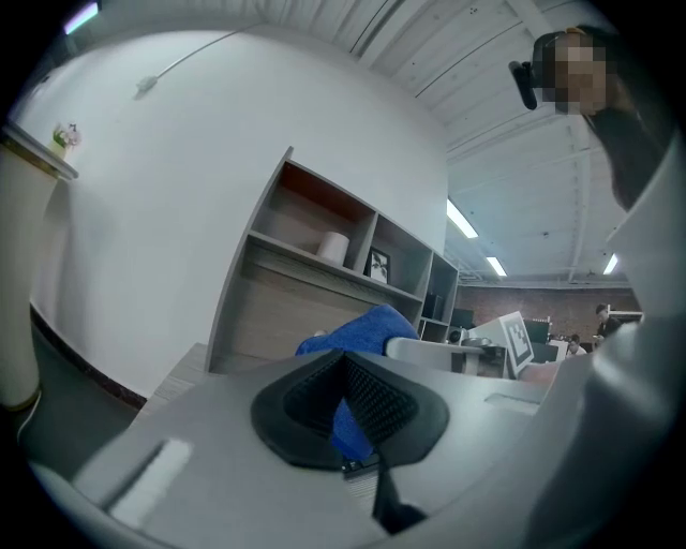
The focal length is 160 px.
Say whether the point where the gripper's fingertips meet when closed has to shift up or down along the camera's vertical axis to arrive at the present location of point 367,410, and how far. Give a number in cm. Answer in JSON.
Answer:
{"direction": "down", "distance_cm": 2.7}

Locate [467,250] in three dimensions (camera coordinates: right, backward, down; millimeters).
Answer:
(3093, -3351, -552)

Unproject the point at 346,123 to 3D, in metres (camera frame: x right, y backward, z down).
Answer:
(0.026, -0.643, -0.754)

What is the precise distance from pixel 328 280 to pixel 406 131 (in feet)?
3.805

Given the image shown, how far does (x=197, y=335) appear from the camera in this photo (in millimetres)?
364

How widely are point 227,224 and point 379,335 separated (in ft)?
1.659

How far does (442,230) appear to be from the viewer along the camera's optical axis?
92.7 cm

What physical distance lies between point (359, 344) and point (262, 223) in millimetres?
460

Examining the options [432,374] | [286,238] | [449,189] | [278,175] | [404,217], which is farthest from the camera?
[449,189]

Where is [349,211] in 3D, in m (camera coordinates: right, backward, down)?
(0.028, -0.525, -0.207)

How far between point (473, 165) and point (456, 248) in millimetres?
2433

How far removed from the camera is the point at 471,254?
3452mm

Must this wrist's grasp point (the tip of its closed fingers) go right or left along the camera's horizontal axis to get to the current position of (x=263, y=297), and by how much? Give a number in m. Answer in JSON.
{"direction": "left", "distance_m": 0.245}

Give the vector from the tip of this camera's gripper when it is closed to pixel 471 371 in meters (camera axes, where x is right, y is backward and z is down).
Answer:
(0.120, -0.010, 0.045)

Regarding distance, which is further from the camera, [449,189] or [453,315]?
[453,315]

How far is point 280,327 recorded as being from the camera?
0.479 meters

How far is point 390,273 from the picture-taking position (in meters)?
0.683

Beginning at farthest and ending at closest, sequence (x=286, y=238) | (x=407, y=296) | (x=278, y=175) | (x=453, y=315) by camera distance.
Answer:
(x=453, y=315) → (x=407, y=296) → (x=286, y=238) → (x=278, y=175)

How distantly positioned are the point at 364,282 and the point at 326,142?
0.626 meters

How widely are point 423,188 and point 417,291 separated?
67.6 cm

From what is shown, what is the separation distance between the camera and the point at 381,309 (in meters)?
0.184

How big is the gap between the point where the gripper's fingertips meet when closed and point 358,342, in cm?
3.2

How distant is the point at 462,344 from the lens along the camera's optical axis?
0.163m

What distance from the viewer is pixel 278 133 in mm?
500

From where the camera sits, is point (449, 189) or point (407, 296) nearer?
point (407, 296)

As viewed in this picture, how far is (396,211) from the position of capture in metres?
0.739

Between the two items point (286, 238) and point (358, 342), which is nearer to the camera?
point (358, 342)
